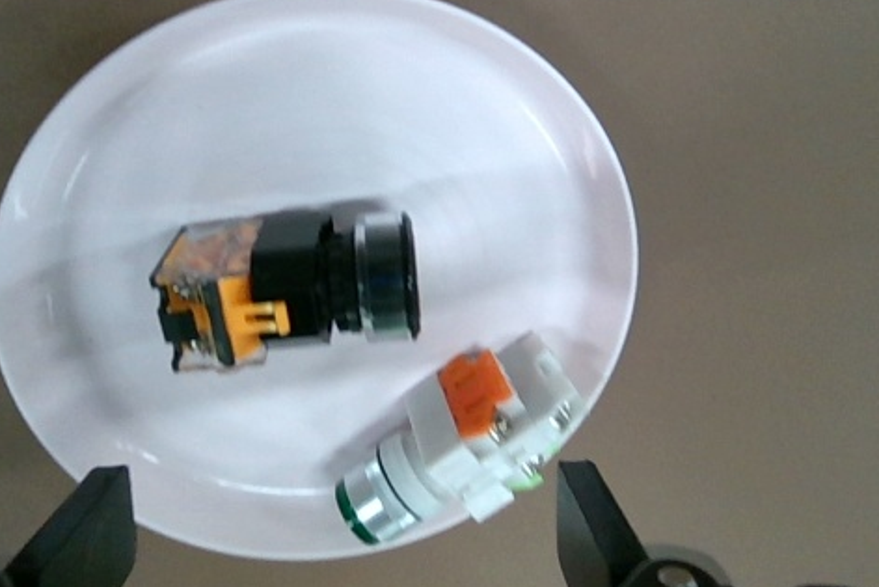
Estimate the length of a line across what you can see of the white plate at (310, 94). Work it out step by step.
Real span: about 18.0 cm
Edges: (37, 437), (566, 85)
Span in pixels = sqrt((566 - 37)^2 + (437 - 85)^2) = 635 px
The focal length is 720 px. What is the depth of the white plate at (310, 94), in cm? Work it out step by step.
Depth = focal length * real span / span in pixels = 720 * 18.0 / 635 = 20.4 cm
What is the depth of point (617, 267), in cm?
22.2
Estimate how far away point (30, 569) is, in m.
0.113
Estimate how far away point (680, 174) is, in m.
0.230
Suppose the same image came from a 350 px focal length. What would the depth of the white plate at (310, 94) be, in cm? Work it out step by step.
Depth = focal length * real span / span in pixels = 350 * 18.0 / 635 = 9.9 cm
